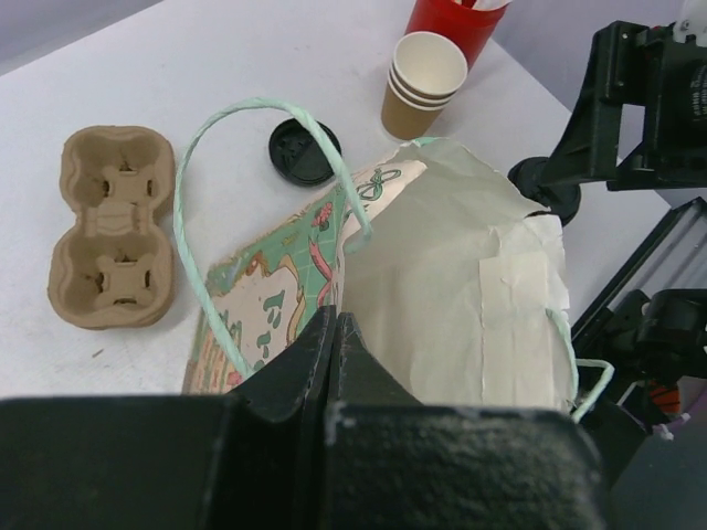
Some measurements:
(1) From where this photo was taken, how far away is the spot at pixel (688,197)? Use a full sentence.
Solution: The camera is separated from the spot at pixel (688,197) by 66.0 centimeters.
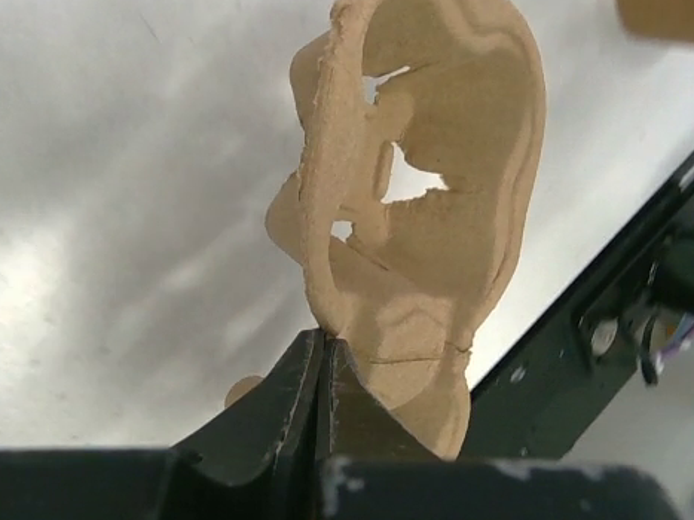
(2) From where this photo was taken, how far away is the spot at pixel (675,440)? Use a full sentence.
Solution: The camera is separated from the spot at pixel (675,440) by 60.8 centimeters.
